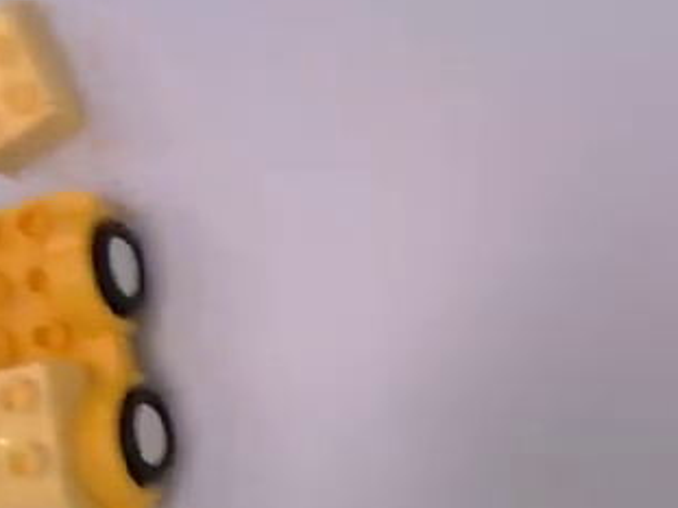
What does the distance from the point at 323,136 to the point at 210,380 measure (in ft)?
0.257

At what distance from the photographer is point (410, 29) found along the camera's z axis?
24.8 cm

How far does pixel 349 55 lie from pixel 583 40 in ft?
0.221

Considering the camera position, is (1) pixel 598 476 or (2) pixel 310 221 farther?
(2) pixel 310 221

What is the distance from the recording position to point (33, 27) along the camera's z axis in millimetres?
260

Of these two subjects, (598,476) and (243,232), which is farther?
(243,232)

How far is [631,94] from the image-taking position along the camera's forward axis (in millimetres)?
234

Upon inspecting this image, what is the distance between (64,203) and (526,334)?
0.134 meters

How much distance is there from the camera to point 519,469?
0.232 meters

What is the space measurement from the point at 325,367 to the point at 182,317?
4.6 cm

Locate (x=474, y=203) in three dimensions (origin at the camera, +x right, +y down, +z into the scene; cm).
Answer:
(3.9, -1.4, 24.0)

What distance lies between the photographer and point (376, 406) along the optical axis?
0.793 feet

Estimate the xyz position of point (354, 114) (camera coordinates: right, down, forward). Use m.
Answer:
(0.005, -0.041, 0.250)

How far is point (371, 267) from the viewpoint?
0.245 m

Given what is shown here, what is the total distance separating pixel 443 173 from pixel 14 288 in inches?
4.88

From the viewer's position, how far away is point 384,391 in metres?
0.242

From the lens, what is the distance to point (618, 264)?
231mm

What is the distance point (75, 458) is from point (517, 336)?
12.1cm

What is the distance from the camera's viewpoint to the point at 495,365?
0.236 m

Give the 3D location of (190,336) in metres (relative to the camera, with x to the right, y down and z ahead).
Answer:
(-0.043, 0.024, 0.255)
